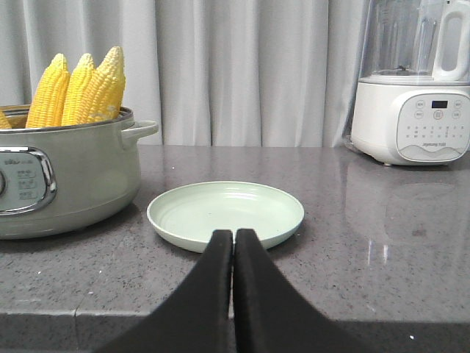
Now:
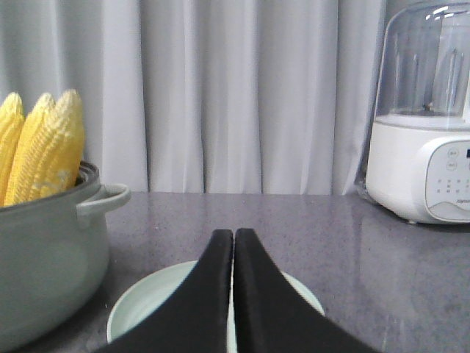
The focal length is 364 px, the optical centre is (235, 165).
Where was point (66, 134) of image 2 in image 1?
[113, 78]
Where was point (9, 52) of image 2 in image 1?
[40, 20]
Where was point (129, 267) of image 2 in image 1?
[154, 190]
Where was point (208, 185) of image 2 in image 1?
[214, 139]
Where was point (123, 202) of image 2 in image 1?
[153, 131]
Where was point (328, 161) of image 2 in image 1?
[319, 117]
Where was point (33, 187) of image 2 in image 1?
[89, 116]
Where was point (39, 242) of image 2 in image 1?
[98, 153]
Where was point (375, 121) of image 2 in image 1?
[359, 81]
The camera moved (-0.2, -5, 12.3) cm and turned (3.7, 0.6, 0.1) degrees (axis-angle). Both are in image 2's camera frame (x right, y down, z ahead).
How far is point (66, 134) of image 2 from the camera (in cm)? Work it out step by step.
Match in image 1: (113, 78)
Lens distortion: small
Without the rotation = (113, 78) rotated by (-3.7, -0.6, -0.1) degrees = (110, 102)
Shift in x = 110 - 66 = 44 px
Pixels from centre = 110 - 235 = -125 px
Depth = (focal length * move right - pixels from centre * move ahead) / shift = (364 * (-0.2) - (-125) * 12.3) / 44 = (-72.8 - (-1537.5)) / 44 = 1464.7 / 44 = 33.3 cm
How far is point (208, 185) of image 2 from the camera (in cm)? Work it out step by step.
Match in image 1: (214, 139)
Lens distortion: small
Without the rotation = (214, 139) rotated by (-3.7, -0.6, -0.1) degrees = (210, 163)
Shift in y = 163 - 185 = -22 px
Pixels from centre = 163 - 165 = -2 px
Depth = (focal length * move down - pixels from centre * move ahead) / shift = (364 * (-5) - (-2) * 12.3) / (-22) = (-1820 - (-24.6)) / (-22) = -1795.4 / (-22) = 81.6 cm
